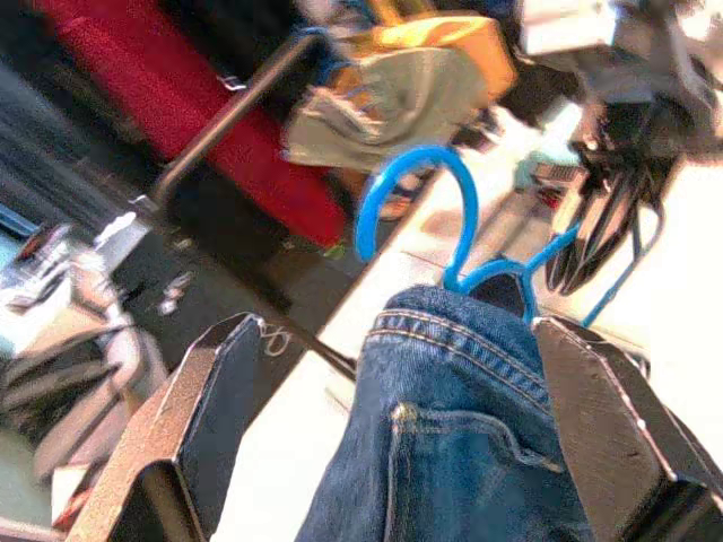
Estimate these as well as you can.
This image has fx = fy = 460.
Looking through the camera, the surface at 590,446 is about 8.4 cm away.
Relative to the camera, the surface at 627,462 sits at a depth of 7.1 cm.
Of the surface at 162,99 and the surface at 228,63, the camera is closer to the surface at 162,99.
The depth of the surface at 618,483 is 7.4 cm.
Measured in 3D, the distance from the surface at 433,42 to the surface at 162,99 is 45.6 cm.
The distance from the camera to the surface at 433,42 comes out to 72.5 cm.
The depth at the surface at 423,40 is 72.8 cm.
